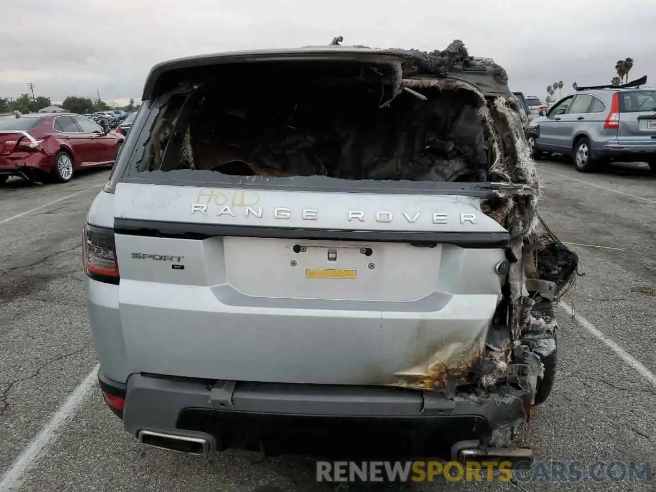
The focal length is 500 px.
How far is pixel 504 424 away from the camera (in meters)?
1.93

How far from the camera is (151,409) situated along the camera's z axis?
195 cm

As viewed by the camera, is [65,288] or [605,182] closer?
[65,288]

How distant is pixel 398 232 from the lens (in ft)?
6.00

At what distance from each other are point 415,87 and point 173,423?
1.80m

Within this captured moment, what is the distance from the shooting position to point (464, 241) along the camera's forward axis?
1831 mm

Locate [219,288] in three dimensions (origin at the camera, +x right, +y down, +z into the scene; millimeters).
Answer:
(-407, 159, 1898)

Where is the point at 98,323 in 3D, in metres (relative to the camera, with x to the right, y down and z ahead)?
(-0.91, 0.31, 2.00)

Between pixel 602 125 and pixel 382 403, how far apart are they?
440 inches

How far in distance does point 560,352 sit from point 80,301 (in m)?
4.02

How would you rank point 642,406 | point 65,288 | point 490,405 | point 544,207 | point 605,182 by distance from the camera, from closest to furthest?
point 490,405 < point 642,406 < point 65,288 < point 544,207 < point 605,182

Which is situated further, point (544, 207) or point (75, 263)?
point (544, 207)

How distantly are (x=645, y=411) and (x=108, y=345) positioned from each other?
2.90m

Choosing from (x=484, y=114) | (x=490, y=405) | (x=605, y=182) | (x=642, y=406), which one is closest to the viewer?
(x=490, y=405)

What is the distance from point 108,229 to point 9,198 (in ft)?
33.0

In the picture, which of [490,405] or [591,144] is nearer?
[490,405]

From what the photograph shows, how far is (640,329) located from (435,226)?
2972 millimetres

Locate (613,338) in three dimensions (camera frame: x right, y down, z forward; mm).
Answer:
(2123, 685, 3764)

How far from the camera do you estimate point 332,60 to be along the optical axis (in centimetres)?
200

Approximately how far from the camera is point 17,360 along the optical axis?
11.7 feet

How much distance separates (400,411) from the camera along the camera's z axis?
1.88m

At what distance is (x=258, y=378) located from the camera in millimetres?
1924

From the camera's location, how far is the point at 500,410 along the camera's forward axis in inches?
75.5
